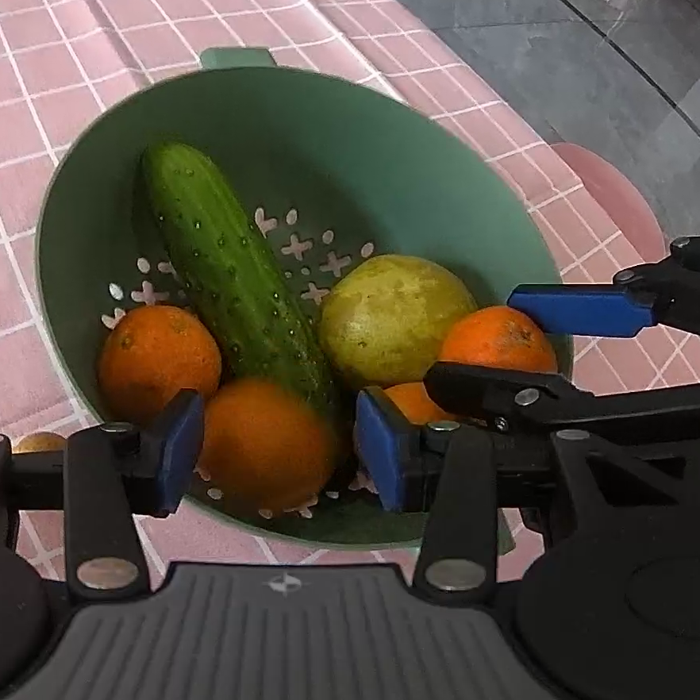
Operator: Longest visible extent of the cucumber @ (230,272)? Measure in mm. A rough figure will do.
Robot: 105 mm
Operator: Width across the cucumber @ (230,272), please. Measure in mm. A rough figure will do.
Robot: 34 mm
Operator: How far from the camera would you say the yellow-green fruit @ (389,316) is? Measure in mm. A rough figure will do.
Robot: 210 mm
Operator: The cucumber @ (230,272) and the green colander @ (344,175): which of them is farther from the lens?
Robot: The green colander
